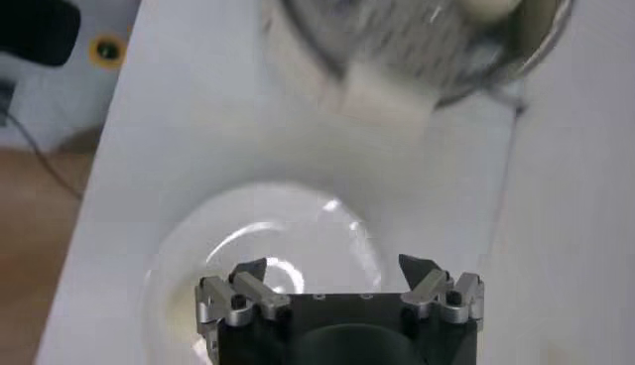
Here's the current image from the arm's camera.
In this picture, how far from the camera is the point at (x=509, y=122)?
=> 0.558 meters
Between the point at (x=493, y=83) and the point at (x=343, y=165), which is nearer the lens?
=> the point at (x=493, y=83)
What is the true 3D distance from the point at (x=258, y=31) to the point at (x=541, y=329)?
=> 0.555 meters
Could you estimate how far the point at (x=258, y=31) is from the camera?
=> 0.433 meters
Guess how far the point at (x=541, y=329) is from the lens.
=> 0.441 meters
